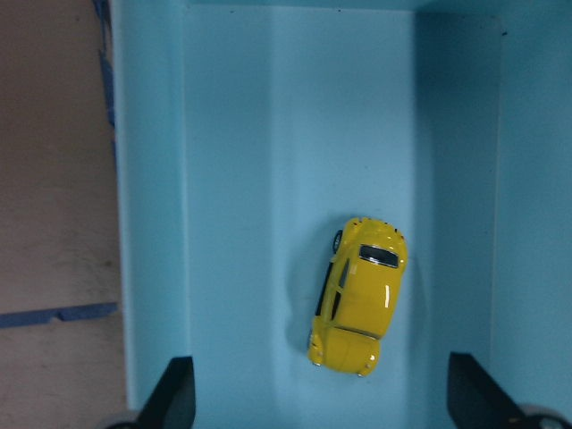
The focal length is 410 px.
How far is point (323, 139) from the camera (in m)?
0.28
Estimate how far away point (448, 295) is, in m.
0.30
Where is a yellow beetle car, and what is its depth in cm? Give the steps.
Pixel: (360, 292)
Opposite edges: (339, 370), (378, 220)
Size in the image = √((378 - 339)² + (370 - 220)²) = 155 px
True size ≈ 10.2 cm
Distance from the camera = focal length × true size / size in the image = 410 × 10.2 / 155 = 27.0 cm
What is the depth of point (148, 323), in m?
0.21
